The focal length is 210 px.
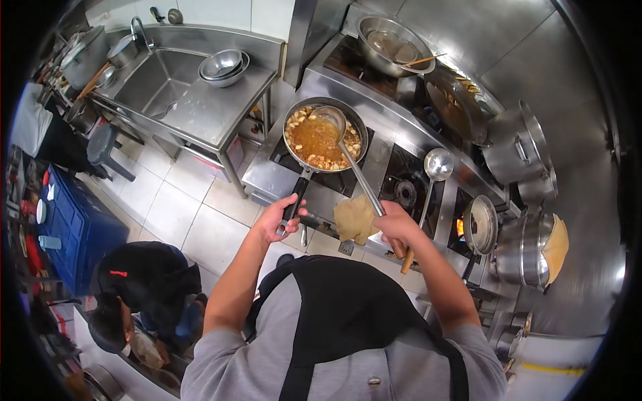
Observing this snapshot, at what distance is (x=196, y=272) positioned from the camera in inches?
35.44

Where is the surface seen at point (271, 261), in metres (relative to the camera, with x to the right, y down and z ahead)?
(-0.331, 0.422, 1.310)

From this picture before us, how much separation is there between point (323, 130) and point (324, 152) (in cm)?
8.3

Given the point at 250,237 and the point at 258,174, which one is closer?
the point at 250,237

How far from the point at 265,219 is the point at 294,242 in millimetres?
1041

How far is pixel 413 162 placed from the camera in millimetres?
813

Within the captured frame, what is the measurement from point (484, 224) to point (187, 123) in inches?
53.46

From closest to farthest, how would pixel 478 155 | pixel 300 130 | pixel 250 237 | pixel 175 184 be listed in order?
pixel 250 237
pixel 300 130
pixel 478 155
pixel 175 184

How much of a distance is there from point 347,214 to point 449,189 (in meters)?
0.540

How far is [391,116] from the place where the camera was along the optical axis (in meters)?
0.810

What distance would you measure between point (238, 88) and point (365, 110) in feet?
1.721

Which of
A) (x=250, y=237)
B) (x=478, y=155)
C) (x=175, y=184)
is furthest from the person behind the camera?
(x=175, y=184)

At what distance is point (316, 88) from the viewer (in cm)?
79.9

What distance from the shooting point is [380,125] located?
81.6cm

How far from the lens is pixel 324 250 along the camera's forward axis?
1405 millimetres

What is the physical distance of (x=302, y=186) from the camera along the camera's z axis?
1.803 ft

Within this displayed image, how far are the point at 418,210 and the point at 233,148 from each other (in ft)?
3.488

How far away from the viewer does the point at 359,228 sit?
0.663 meters

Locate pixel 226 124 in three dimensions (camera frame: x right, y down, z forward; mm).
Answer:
(-303, -240, 586)

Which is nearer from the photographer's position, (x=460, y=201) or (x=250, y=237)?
(x=250, y=237)

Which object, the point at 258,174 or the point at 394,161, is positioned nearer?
the point at 258,174

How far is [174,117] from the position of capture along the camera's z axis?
55.8 centimetres

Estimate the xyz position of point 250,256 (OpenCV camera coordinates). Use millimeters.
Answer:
(-157, 128, 430)
